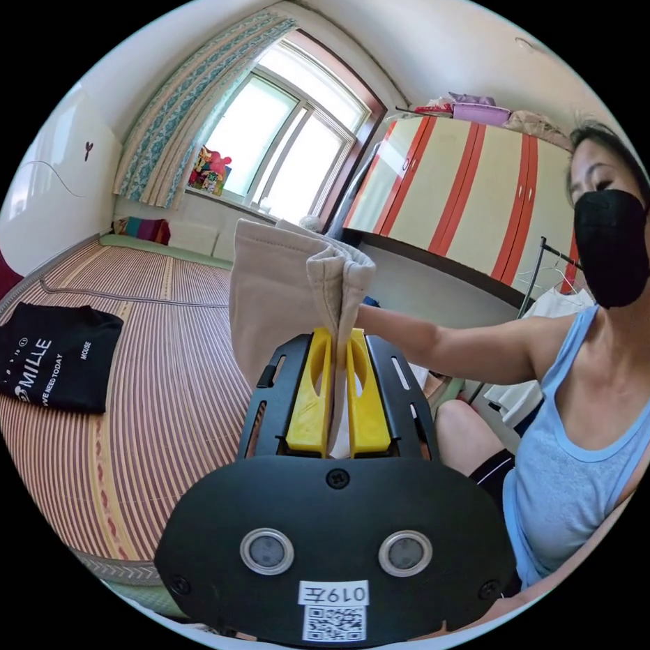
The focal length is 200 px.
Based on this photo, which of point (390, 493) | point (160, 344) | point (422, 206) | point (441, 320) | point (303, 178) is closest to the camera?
point (390, 493)

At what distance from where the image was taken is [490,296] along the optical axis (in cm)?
164.6

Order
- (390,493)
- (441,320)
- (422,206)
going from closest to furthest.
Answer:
(390,493), (422,206), (441,320)

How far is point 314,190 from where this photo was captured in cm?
275.2

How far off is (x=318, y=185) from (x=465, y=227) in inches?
94.65

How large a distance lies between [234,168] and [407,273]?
8.622 feet

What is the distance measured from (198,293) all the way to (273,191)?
221.3cm

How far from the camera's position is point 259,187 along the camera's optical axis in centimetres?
220.3

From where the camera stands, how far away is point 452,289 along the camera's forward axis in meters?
1.97

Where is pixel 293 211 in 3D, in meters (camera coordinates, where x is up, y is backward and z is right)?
(1.738, -2.712, -0.498)

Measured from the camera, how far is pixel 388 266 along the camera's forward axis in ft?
8.56

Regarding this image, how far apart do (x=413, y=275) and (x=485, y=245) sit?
1.12m

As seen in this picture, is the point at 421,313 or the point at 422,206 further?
the point at 421,313

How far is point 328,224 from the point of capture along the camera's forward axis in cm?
275.8

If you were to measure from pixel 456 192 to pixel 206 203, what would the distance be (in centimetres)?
254.8

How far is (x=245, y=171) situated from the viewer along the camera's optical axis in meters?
1.96

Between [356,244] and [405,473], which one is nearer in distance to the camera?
[405,473]

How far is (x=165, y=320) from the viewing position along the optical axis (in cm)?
61.8

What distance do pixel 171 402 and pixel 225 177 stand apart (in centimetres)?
252.5

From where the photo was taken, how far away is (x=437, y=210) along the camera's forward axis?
60.32 inches

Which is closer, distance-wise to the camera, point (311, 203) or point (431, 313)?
point (431, 313)

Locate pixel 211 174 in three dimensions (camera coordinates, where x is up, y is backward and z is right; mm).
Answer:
(1679, -1602, -1287)

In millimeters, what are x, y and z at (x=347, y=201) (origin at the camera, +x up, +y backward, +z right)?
(1670, -2336, 294)
